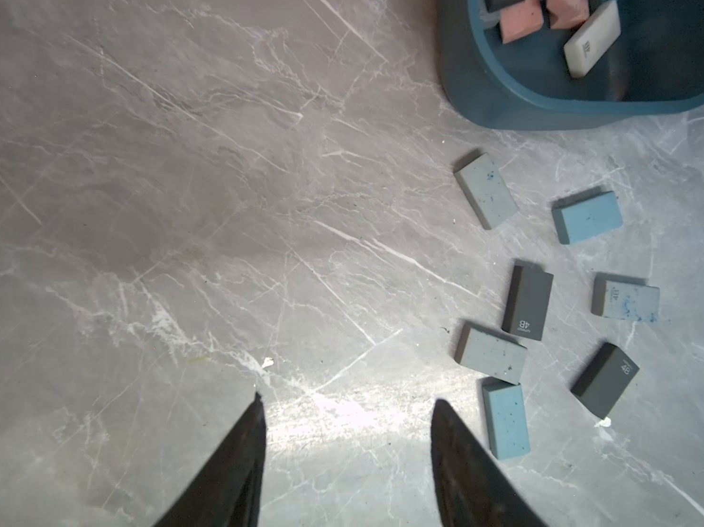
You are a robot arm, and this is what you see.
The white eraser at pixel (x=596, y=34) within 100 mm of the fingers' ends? no
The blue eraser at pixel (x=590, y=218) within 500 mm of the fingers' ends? yes
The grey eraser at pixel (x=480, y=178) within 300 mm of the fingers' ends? yes
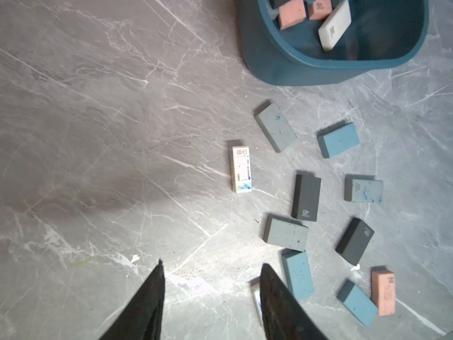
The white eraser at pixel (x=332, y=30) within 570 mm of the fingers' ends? yes
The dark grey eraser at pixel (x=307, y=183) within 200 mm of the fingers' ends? yes
